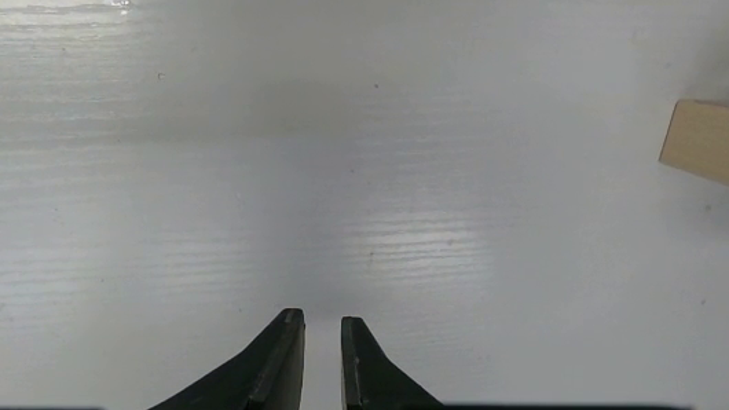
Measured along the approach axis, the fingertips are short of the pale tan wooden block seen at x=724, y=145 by 4.0 in.
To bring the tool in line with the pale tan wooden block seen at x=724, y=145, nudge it right.
